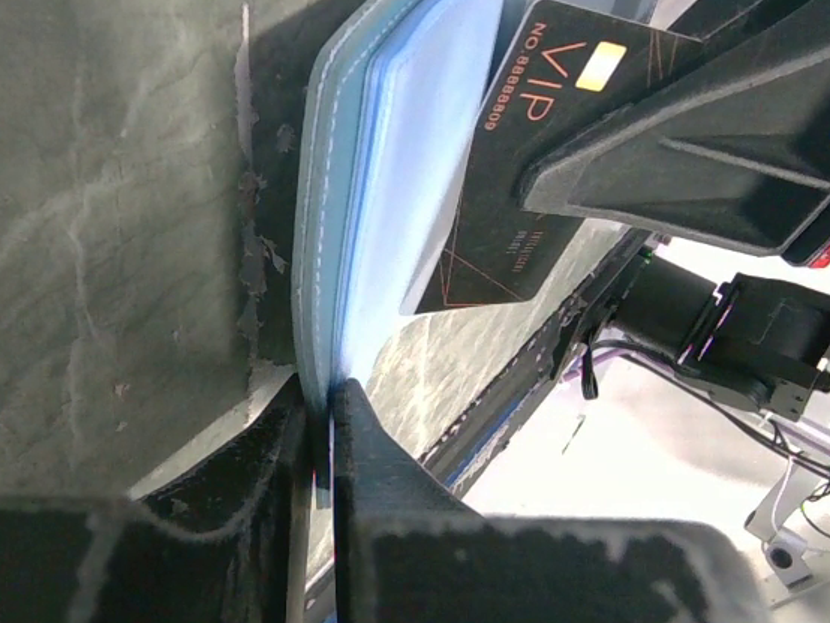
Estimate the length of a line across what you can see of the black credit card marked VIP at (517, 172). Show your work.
Actual size ≈ 8.7 cm
Endpoints: (422, 312), (623, 18)
Apparent size = √((623 - 422)² + (312 - 18)²) = 356 px
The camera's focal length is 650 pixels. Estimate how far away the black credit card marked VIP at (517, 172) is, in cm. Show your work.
Depth = focal length × actual size / apparent size = 650 × 8.7 / 356 = 15.9 cm
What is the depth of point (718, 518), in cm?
95.9
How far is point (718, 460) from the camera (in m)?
1.005
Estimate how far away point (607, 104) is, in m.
0.154
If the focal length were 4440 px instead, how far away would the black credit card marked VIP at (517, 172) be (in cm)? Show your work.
Depth = focal length × actual size / apparent size = 4440 × 8.7 / 356 = 108.5 cm
